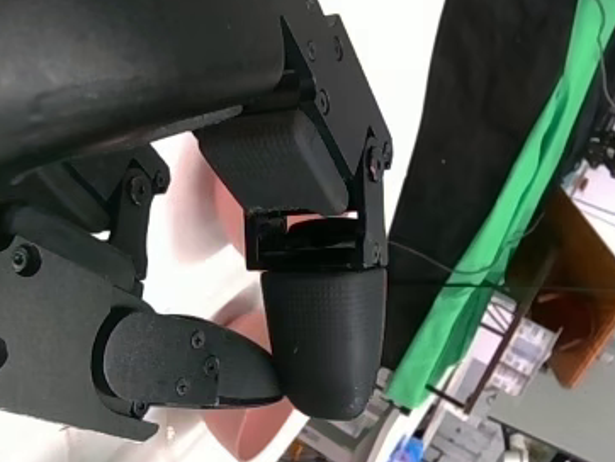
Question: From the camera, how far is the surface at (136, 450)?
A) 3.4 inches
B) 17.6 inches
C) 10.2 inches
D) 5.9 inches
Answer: B

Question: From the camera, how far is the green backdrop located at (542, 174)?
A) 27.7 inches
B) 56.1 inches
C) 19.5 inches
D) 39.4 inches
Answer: D

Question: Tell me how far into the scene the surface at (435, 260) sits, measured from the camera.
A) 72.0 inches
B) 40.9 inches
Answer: B

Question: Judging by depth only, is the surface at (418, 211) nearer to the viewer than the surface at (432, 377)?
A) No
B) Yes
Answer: B

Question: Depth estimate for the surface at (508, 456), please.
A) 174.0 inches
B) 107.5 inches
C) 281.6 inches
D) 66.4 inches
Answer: B

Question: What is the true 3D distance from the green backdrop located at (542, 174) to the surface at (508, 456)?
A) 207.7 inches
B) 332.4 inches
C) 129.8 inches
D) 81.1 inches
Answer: D

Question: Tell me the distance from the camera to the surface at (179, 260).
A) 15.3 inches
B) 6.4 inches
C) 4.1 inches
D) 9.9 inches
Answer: A

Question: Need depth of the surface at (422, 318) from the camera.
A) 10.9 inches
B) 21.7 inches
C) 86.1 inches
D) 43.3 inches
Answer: D

